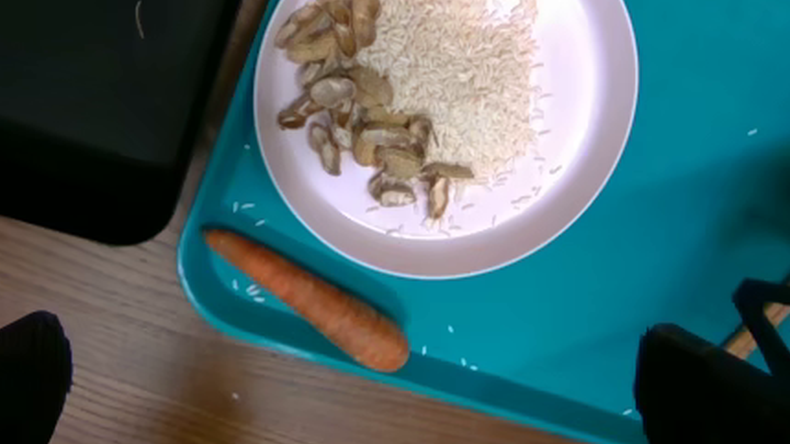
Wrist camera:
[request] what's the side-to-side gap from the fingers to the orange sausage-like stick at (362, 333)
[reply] 0.5 cm to the right
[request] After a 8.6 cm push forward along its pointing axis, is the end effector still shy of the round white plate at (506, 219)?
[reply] yes
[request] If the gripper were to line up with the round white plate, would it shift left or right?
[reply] right
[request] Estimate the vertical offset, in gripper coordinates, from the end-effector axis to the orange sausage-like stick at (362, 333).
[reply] 15.5 cm down
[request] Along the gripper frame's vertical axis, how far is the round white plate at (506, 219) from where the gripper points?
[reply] 11.0 cm down
